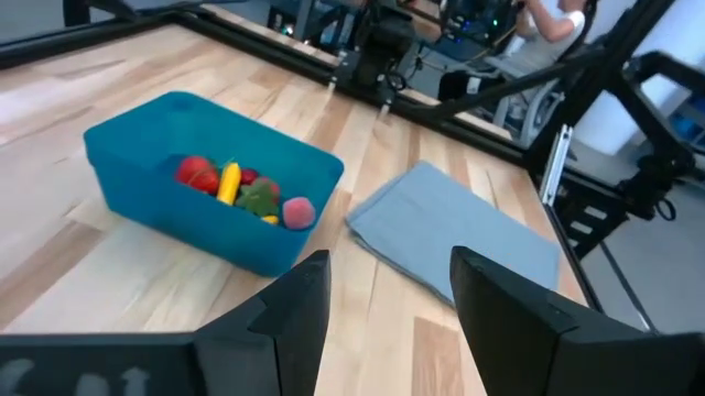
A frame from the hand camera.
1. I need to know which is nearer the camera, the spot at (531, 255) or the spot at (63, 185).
The closer one is the spot at (63, 185).
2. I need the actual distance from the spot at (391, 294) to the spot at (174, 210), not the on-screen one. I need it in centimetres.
Best guess: 20.2 cm.
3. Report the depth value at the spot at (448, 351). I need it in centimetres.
Maybe 31.1 cm.
